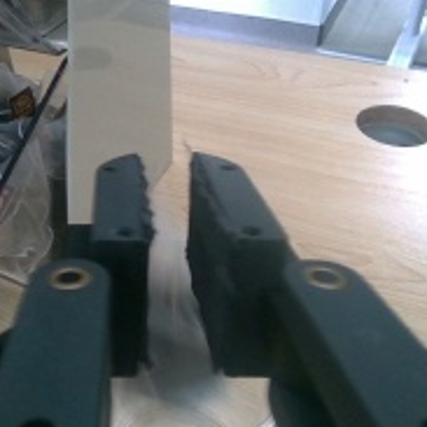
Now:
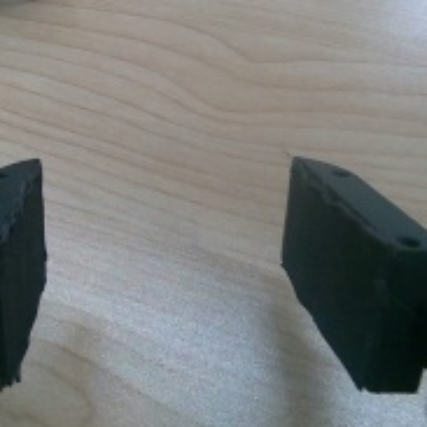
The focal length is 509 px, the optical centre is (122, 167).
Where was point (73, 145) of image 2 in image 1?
out of view
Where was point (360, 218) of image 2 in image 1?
on the gripper
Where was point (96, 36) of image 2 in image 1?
out of view
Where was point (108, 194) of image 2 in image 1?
out of view
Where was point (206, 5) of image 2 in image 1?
out of view
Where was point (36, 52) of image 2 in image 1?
out of view
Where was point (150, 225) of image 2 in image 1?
out of view
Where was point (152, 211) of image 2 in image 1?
out of view
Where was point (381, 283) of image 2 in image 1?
on the gripper
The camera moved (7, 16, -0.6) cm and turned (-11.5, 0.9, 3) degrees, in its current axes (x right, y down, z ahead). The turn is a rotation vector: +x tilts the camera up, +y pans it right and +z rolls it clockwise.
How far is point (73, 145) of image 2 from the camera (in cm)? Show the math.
Match in image 1: out of view, so can't triangulate
Estimated depth ≈ 15.7 cm
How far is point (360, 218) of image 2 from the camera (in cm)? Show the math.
Match in image 1: it moves with the camera, so can't triangulate
Estimated depth ≈ 7.6 cm
